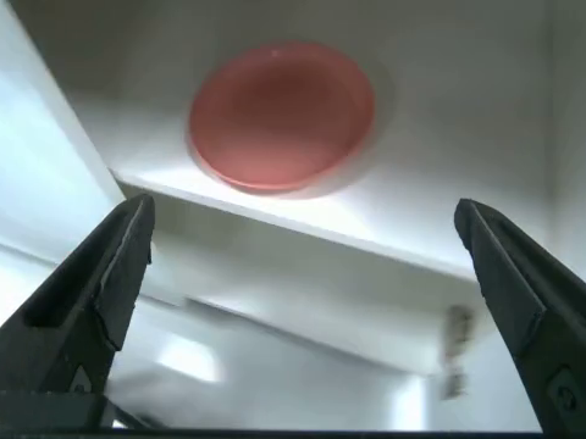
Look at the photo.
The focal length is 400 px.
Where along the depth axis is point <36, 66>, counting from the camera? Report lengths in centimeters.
24 cm.
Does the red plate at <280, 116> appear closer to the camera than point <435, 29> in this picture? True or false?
True.
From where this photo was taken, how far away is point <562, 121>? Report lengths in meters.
0.36 m.
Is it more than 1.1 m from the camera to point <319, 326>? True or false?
False.
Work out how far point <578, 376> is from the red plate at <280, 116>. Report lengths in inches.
13 in.
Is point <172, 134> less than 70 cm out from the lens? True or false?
True.
